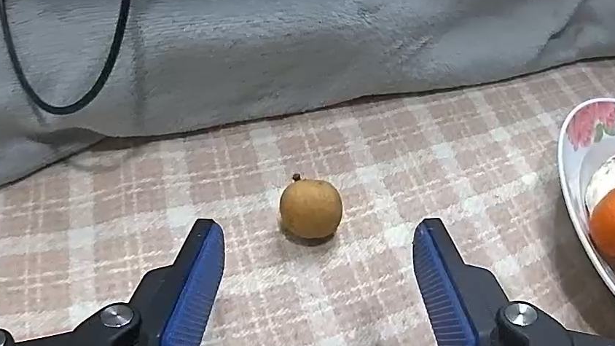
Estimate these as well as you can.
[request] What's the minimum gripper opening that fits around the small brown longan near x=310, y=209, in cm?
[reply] 2.8 centimeters
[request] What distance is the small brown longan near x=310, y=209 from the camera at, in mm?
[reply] 183 millimeters
